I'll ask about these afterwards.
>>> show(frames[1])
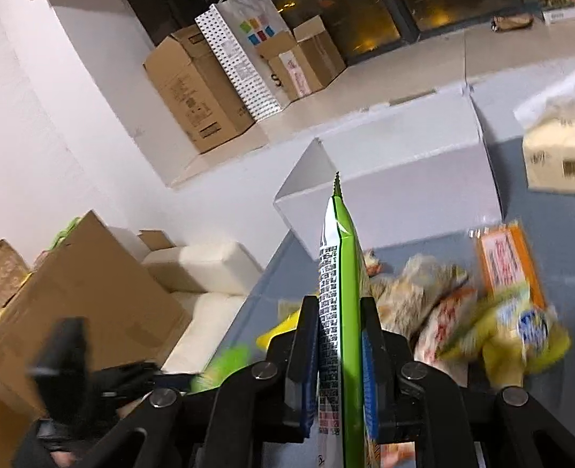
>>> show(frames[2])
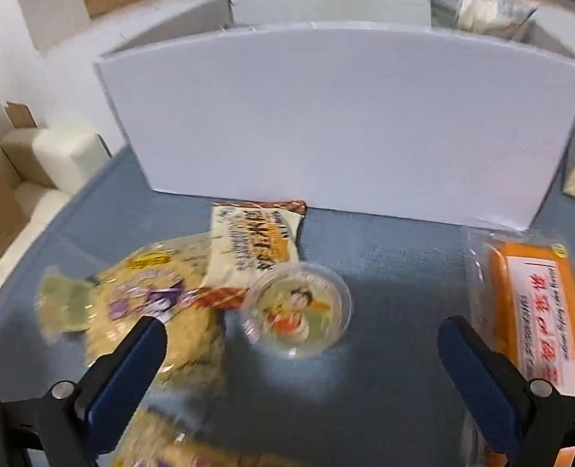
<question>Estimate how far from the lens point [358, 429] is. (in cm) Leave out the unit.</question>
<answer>12.3</answer>
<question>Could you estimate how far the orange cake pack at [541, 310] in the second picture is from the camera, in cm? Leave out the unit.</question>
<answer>12.5</answer>
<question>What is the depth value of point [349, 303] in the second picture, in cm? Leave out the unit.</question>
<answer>16.4</answer>
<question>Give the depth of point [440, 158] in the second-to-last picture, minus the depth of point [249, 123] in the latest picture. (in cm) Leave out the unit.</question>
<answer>14.5</answer>
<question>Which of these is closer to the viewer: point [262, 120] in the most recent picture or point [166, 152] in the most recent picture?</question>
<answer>point [262, 120] in the most recent picture</answer>
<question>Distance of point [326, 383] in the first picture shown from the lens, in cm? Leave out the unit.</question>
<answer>8.9</answer>
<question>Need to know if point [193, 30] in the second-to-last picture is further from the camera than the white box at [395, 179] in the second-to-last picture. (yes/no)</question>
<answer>Yes.</answer>
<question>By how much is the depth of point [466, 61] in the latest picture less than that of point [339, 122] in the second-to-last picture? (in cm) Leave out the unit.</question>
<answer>46.2</answer>
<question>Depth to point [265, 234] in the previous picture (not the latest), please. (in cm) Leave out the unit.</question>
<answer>93.0</answer>
